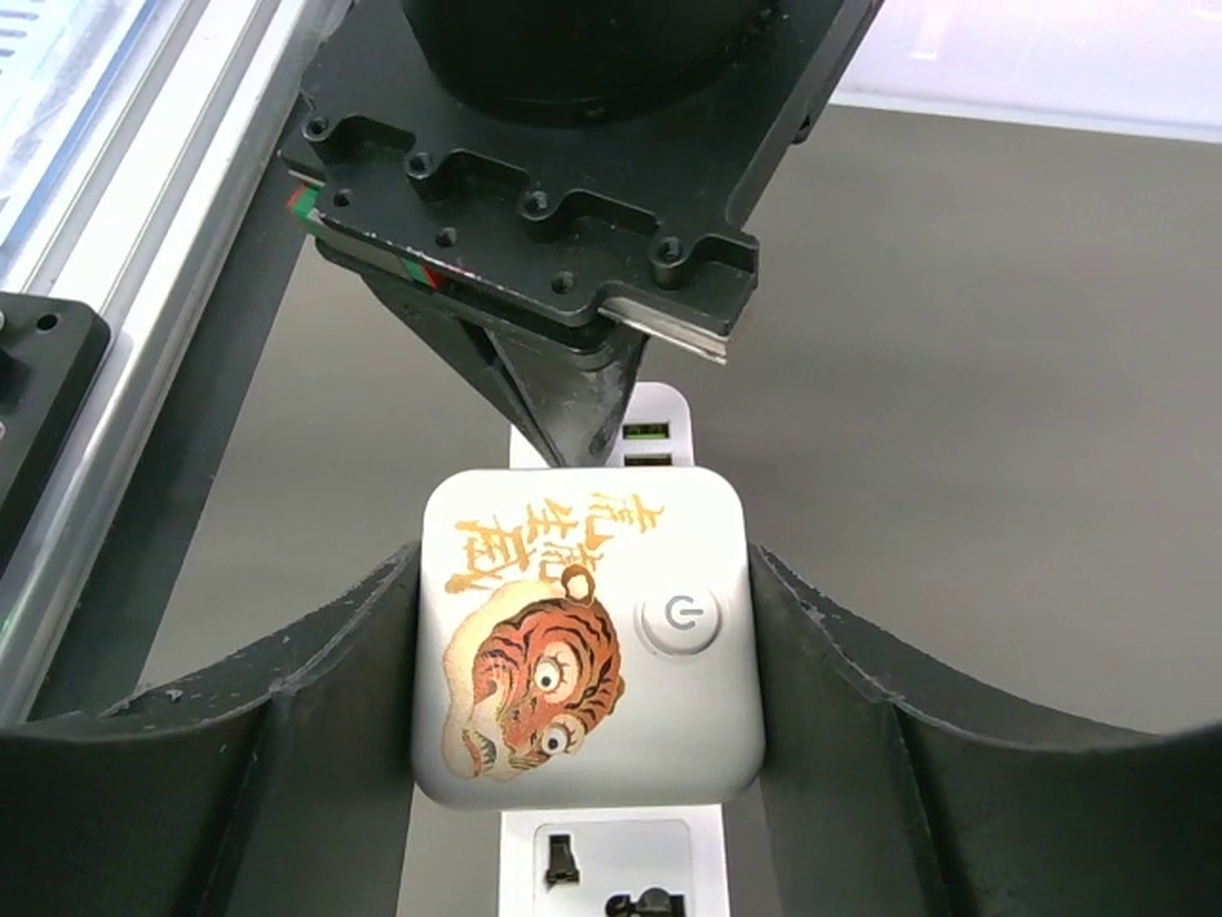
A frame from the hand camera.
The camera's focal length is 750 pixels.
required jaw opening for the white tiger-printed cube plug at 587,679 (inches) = 2.2
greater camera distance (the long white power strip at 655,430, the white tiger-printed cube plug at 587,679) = long white power strip
